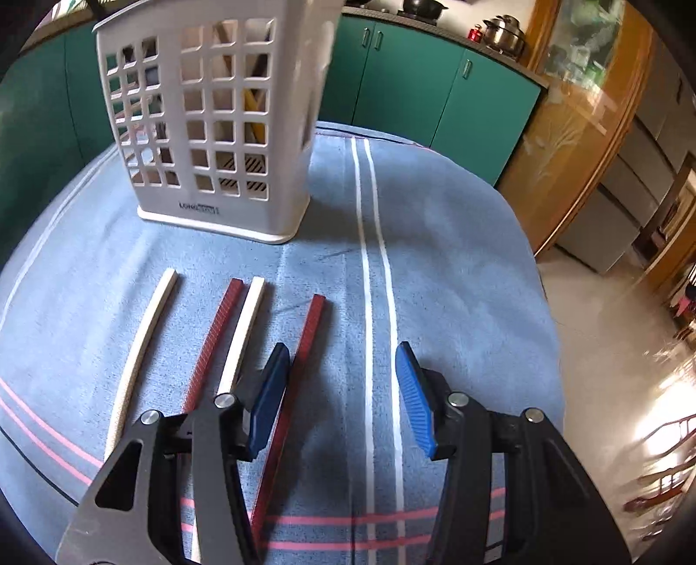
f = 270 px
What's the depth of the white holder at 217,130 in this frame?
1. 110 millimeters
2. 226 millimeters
1
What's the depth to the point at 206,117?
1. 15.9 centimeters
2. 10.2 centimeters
2
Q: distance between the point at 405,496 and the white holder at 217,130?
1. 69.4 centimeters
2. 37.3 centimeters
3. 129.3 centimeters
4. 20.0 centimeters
4
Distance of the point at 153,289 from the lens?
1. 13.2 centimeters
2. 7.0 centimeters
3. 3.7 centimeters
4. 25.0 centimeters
1
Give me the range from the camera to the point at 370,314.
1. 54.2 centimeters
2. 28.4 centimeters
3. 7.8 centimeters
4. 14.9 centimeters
4
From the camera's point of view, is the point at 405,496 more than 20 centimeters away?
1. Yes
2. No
2
